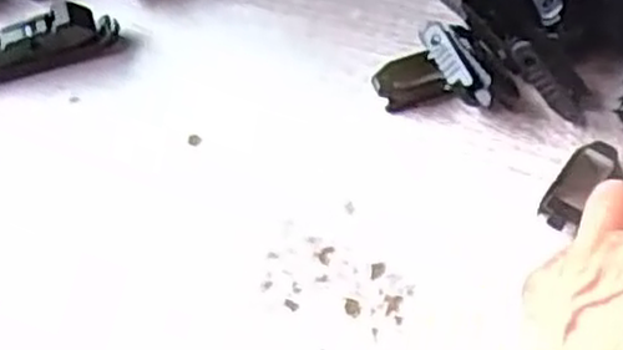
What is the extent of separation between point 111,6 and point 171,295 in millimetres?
166

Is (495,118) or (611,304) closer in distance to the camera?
(611,304)

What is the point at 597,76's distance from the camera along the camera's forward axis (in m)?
0.45

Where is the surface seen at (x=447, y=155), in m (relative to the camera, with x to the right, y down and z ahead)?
(0.064, -0.009, 0.431)

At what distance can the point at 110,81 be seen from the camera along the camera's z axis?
1.490 feet

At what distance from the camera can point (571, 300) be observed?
1.111 ft

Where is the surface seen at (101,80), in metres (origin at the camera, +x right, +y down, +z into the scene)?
(-0.104, -0.047, 0.454)

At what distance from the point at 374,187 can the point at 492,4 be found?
0.364 feet

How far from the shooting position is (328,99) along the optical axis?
448 mm

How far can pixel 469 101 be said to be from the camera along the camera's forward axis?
43.5 centimetres

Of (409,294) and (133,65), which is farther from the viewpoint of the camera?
(133,65)

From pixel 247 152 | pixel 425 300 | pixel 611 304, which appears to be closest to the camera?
pixel 611 304

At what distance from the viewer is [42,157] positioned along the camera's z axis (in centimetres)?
43.7

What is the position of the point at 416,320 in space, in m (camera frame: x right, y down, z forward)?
(0.044, 0.060, 0.384)

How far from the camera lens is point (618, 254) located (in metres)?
0.33

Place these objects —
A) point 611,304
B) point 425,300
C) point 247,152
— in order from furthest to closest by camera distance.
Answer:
point 247,152 > point 425,300 > point 611,304

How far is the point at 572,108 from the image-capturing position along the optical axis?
0.43 m

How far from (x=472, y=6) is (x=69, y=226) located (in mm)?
220

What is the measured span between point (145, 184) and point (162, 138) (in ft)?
0.09

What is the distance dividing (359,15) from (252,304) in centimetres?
16.9

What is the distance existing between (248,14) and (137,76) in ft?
0.22

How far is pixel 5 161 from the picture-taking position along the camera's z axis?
44.1 centimetres
